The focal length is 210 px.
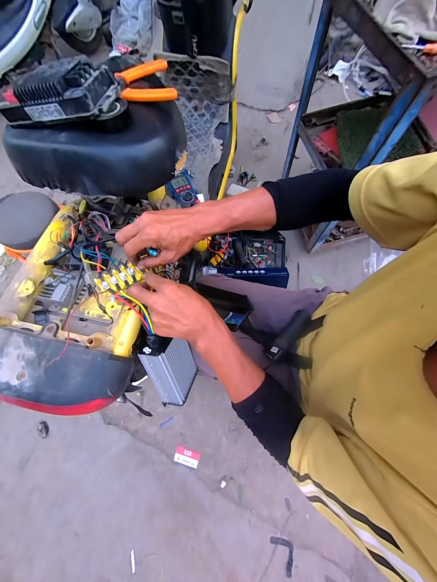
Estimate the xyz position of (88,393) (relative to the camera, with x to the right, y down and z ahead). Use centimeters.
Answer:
(-19.1, 15.1, 31.0)

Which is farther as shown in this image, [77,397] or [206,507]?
[206,507]

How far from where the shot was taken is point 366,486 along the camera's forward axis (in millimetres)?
215

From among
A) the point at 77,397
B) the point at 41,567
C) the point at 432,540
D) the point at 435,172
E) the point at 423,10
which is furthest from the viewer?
the point at 41,567

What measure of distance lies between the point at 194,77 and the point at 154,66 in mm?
513

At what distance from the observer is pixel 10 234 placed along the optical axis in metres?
0.84

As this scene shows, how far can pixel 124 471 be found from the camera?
74.8 centimetres

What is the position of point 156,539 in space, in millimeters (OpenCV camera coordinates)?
(-202, 807, 685)

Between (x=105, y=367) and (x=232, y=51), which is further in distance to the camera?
(x=232, y=51)

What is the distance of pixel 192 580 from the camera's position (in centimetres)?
65.0

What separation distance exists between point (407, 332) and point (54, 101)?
1.646 feet

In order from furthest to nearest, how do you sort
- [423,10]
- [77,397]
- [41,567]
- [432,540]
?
[41,567] > [423,10] > [77,397] > [432,540]

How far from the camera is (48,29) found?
1159 millimetres

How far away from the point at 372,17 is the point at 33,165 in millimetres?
693

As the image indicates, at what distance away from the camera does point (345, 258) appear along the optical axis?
997 mm

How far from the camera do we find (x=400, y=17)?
16.13 inches

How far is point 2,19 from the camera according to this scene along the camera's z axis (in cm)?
107.8

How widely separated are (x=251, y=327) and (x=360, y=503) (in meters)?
0.37

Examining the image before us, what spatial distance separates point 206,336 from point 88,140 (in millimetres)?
328

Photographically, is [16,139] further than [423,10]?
No

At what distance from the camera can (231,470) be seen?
75.7 cm

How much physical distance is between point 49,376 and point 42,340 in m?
0.06

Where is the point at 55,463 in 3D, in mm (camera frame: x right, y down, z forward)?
(-589, 622, 762)
